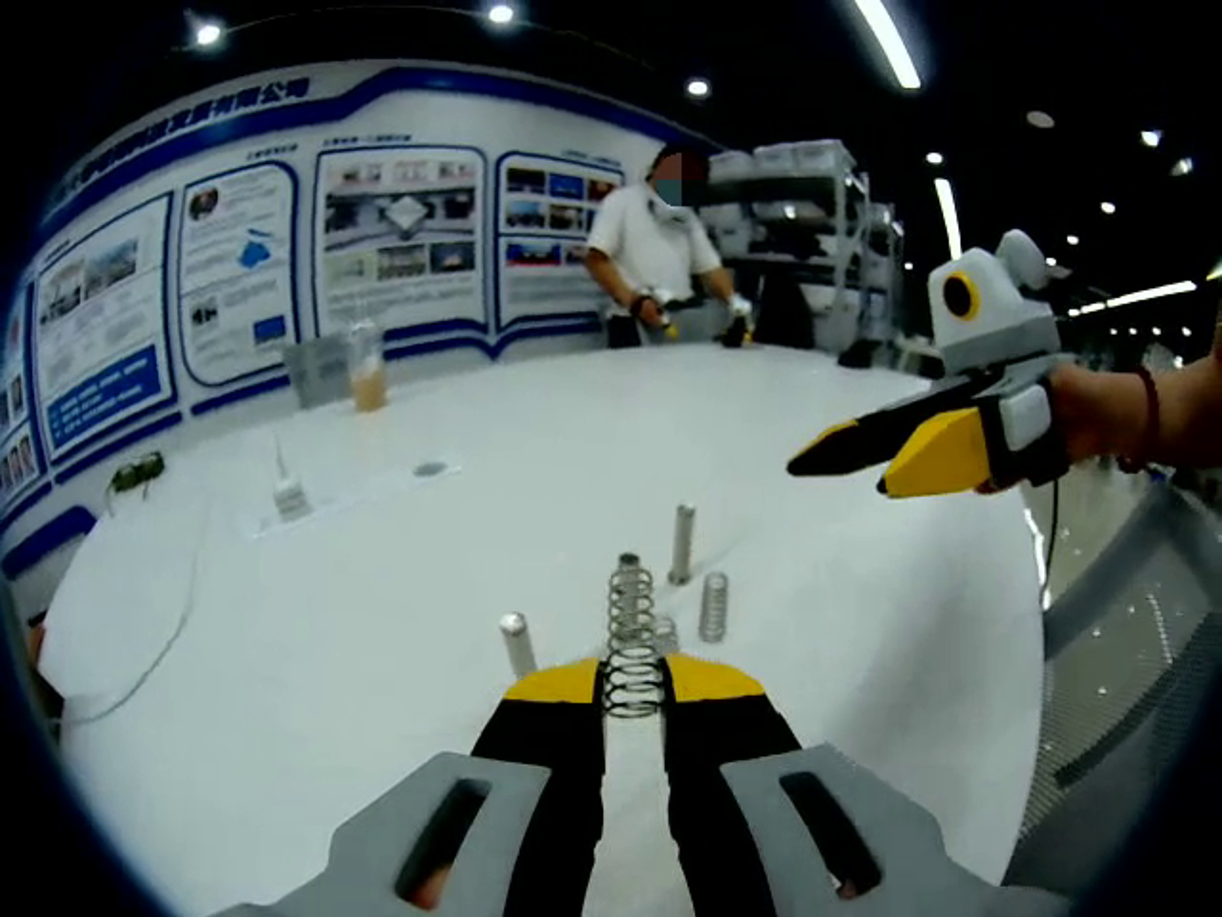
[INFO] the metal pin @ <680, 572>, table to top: 5.6 centimetres
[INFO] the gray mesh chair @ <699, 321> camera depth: 163.2 centimetres
